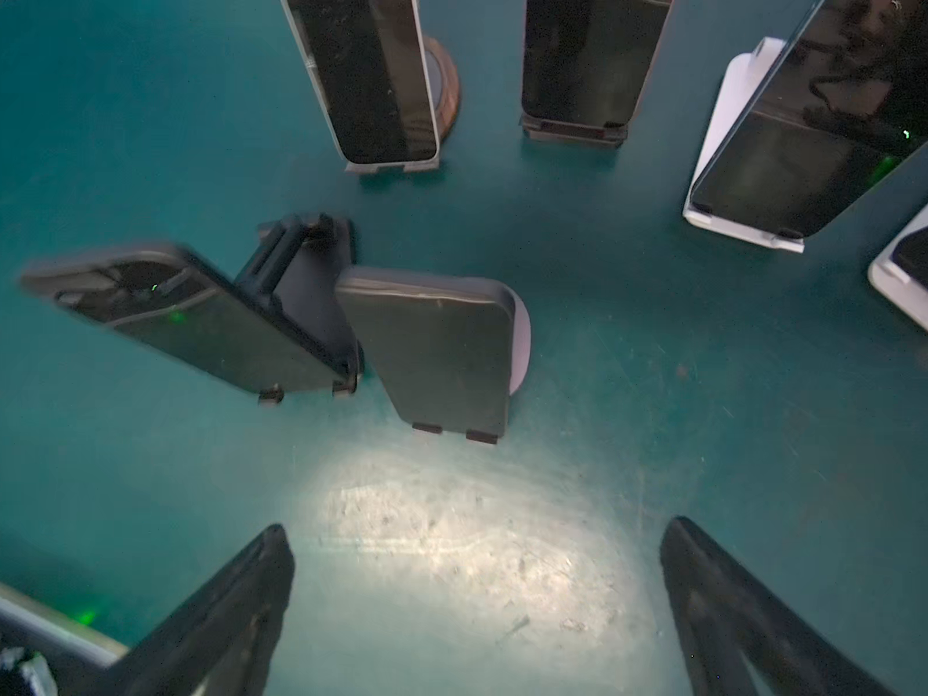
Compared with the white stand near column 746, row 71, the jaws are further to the left in the image.
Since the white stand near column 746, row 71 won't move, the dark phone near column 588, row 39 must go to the right in the image to meet it.
